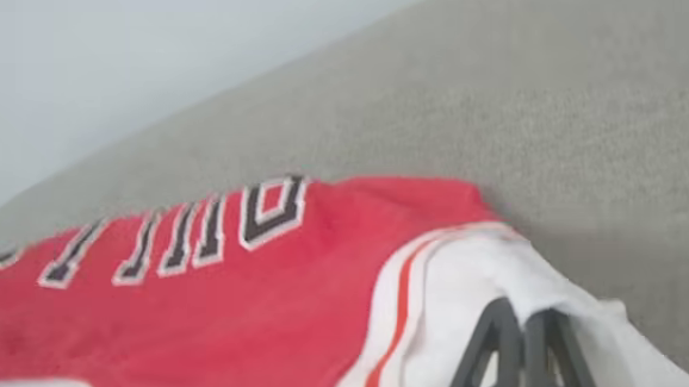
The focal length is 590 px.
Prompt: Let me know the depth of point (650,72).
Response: 0.250 m.

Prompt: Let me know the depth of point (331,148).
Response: 0.375 m.

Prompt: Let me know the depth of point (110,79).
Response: 0.705 m.

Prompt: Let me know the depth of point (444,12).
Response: 0.376 m.

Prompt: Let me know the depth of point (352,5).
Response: 0.576 m.

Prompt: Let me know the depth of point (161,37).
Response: 0.644 m.

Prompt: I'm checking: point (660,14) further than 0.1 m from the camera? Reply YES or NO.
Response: YES.

